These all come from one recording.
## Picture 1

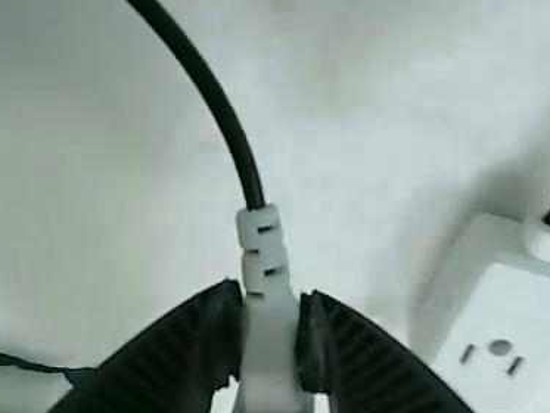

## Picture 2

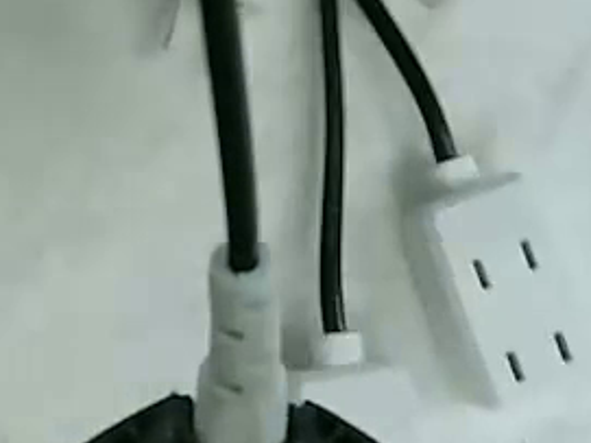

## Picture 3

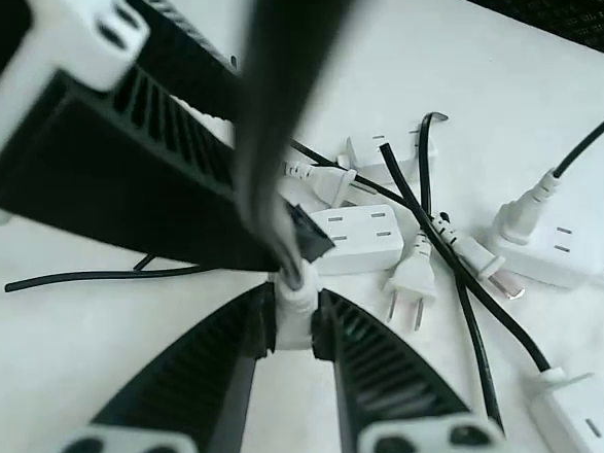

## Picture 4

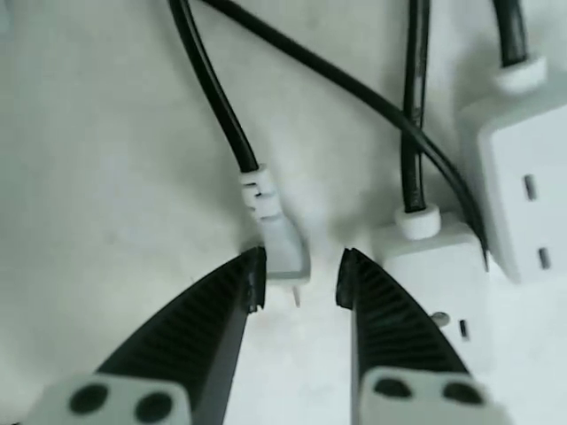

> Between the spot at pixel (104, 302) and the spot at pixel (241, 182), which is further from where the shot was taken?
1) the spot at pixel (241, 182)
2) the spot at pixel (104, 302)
2
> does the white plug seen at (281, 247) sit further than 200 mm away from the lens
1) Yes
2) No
2
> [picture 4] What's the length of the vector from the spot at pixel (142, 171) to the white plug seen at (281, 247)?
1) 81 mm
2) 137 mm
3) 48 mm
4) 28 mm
3
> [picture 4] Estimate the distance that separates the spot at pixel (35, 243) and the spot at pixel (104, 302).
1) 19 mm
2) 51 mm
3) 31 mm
3
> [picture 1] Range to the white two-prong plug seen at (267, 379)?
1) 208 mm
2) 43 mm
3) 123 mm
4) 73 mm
3
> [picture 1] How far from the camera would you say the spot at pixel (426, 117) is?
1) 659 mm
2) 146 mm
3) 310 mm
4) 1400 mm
2
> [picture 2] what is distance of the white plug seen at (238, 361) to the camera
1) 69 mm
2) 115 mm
2
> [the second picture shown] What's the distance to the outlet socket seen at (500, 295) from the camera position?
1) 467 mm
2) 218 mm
2
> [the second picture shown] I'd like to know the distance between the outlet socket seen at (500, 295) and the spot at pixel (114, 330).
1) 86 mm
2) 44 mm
1
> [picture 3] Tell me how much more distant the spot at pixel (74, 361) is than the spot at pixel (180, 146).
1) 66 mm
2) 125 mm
2
